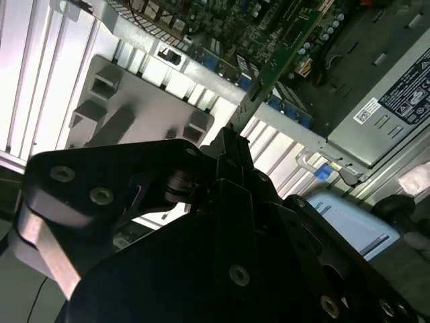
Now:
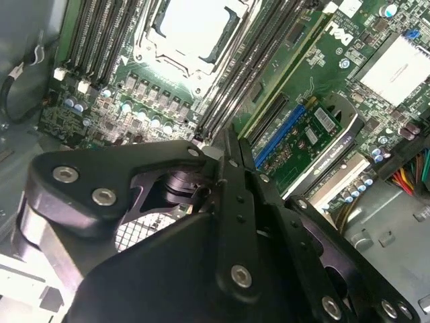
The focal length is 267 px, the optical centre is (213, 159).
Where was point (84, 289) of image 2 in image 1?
on the gripper
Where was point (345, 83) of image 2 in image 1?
out of view
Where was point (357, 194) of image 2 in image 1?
[331, 30]
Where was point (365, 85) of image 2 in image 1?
out of view
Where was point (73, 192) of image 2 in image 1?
on the gripper
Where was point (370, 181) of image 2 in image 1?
[341, 16]
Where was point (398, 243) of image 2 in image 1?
[361, 44]
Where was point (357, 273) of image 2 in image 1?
on the gripper
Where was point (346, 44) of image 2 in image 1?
out of view
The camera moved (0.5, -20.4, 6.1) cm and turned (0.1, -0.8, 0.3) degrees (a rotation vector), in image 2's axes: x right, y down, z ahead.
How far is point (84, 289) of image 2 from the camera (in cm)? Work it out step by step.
Match in image 1: it moves with the camera, so can't triangulate
Estimated depth ≈ 5.3 cm
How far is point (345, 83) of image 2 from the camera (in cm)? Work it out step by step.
Match in image 1: out of view, so can't triangulate
Estimated depth ≈ 22.7 cm
